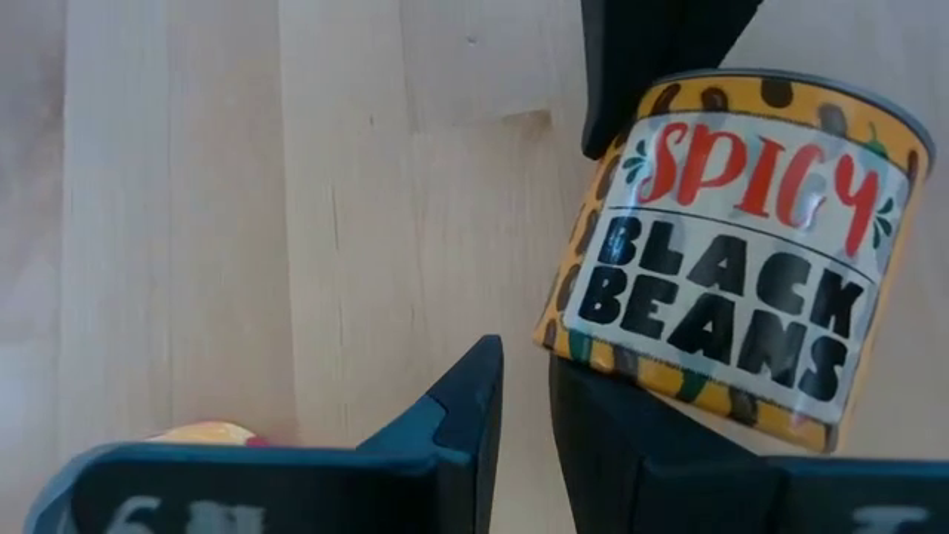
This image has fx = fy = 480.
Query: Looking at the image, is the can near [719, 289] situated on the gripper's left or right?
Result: For the can near [719, 289], it's right.
